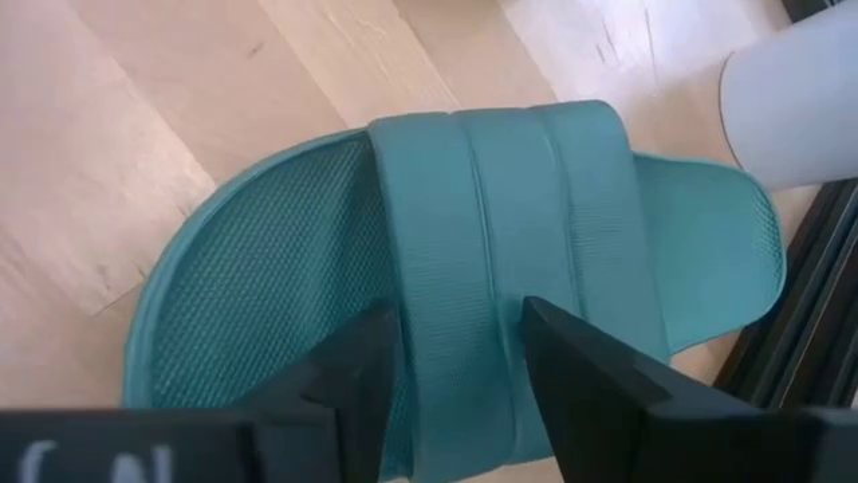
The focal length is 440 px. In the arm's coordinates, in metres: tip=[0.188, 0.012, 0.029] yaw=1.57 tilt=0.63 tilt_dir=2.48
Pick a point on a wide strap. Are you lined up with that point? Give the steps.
Wide strap: pixel (511, 185)
Spot straight below the gripper: (472, 312)
Gap right in the picture ≈ 0.008 m
Gap up in the picture ≈ 0.032 m
Picture right, in the arm's axes = (cos(yaw), sin(yaw)) = (cos(1.57), sin(1.57)) = (0.001, 1.000)
Picture up, in the arm's axes = (-sin(yaw), cos(yaw)) = (-1.000, 0.001)
Move = gap right × picture right + gap up × picture up = 0.008 × (0.001, 1.000) + 0.032 × (-1.000, 0.001) = (-0.032, 0.008) m
New position = tip + move = (0.188, 0.012) + (-0.032, 0.008) = (0.156, 0.020) m
Distance to move = √((-0.032)² + 0.008²) = 0.033 m
Lined up (within 0.02 m)? 0.033 ≥ 0.02, so no
